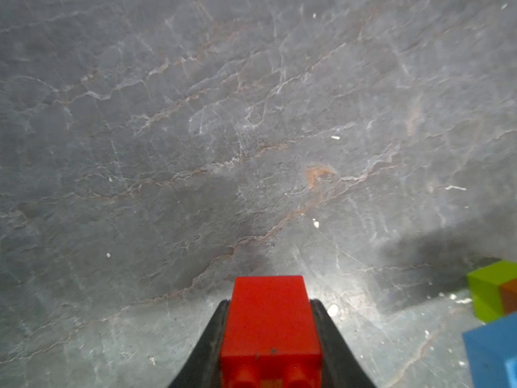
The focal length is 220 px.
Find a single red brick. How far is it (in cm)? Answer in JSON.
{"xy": [269, 336], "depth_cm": 7.1}
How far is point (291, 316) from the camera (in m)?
0.078
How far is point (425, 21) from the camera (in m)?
0.144
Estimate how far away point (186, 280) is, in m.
0.130
